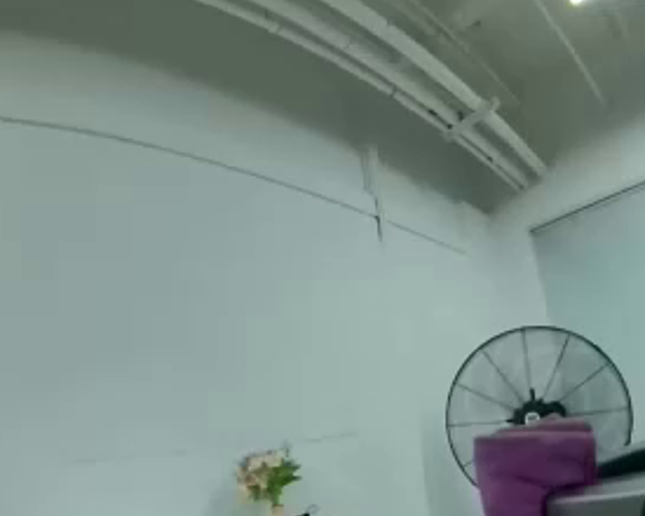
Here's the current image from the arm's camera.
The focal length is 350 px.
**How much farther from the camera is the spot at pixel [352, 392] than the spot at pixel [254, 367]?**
0.18 meters

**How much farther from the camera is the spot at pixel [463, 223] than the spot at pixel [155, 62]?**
1.05 meters

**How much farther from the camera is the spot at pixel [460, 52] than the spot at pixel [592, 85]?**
0.39 meters

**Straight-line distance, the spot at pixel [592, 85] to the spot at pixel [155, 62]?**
2.67 meters

